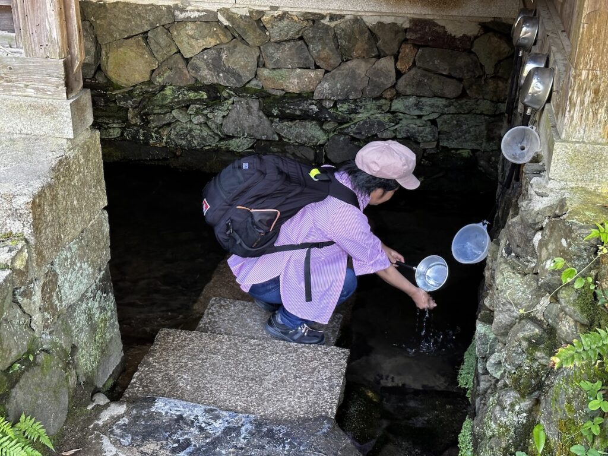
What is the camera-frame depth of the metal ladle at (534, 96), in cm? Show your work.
Edge pixels: (547, 67), (523, 125)
Physical span parallel to the image plane ≈ 29.6 cm
Span in pixels = √((547 − 523)² + (125 − 67)²) = 63 px
Focal length ≈ 630 px
Distance from the camera = focal length × physical span ÷ span in pixels = 630 × 29.6 ÷ 63 = 296.0 cm
